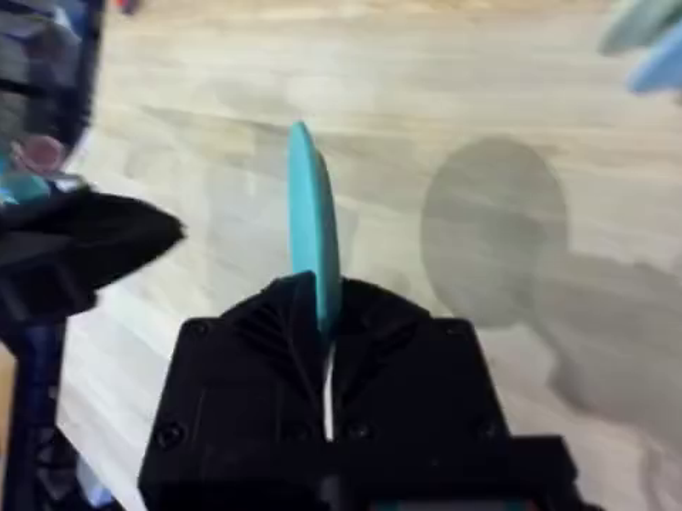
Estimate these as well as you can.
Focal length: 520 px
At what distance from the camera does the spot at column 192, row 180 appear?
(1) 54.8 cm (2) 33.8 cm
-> 1
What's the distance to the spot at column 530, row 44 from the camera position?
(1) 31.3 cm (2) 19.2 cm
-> 1
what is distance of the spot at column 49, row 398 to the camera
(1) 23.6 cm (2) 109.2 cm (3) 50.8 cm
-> 2
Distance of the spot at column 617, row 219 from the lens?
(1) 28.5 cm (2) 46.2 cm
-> 1
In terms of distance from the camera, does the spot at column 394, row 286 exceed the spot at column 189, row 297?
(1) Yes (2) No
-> 2
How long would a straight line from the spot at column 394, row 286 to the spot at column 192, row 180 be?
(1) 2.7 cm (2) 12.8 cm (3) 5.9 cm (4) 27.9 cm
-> 4
